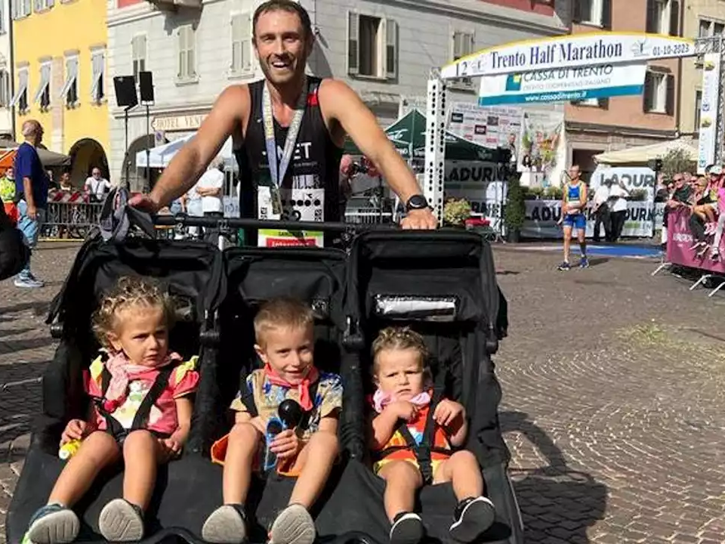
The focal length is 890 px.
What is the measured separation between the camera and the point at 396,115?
94.0 ft

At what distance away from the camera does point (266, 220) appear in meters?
3.64

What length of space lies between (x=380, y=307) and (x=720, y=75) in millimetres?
12184

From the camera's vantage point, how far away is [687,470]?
4875mm

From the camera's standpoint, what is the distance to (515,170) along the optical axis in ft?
83.2

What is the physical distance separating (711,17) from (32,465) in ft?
139

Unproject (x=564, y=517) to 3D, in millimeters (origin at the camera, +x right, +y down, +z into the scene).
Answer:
(930, 1129, 4116)

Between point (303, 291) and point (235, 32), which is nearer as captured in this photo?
point (303, 291)

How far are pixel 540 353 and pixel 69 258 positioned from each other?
1174 cm

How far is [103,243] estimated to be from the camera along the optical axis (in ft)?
11.5

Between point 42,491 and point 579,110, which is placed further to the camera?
point 579,110

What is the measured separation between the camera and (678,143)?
30.9m

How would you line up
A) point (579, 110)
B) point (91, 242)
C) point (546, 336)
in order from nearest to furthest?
point (91, 242), point (546, 336), point (579, 110)

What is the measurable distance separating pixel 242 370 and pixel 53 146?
35.0 meters

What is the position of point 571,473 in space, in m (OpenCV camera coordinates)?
(1.12, 1.08, 4.78)

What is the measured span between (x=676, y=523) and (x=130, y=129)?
30.1 m

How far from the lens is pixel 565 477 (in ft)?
15.5

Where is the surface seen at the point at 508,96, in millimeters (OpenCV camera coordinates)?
(2819, -3389, 17235)

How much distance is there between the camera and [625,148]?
36433mm

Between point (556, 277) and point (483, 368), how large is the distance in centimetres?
1192

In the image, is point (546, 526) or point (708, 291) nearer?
point (546, 526)

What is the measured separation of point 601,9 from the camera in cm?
3598

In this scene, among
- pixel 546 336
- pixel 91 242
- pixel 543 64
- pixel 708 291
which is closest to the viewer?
pixel 91 242
